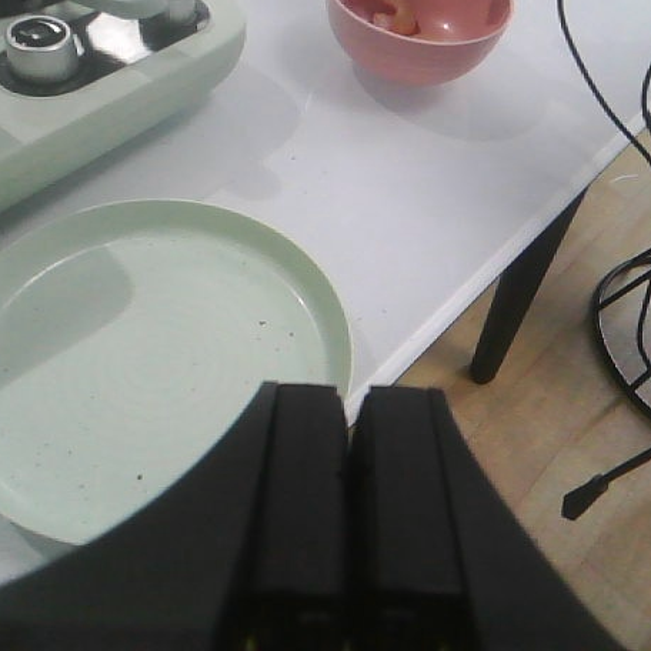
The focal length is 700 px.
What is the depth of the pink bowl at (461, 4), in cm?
49.8
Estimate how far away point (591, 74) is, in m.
0.564
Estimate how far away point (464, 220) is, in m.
0.439
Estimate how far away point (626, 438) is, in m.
1.303
